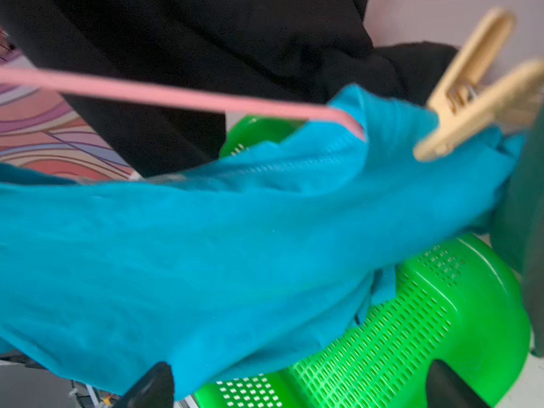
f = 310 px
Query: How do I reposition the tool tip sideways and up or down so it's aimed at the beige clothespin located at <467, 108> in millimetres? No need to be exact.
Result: Right 66 millimeters, then up 64 millimeters.
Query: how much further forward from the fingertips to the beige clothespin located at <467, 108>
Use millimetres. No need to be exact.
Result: 65 millimeters.
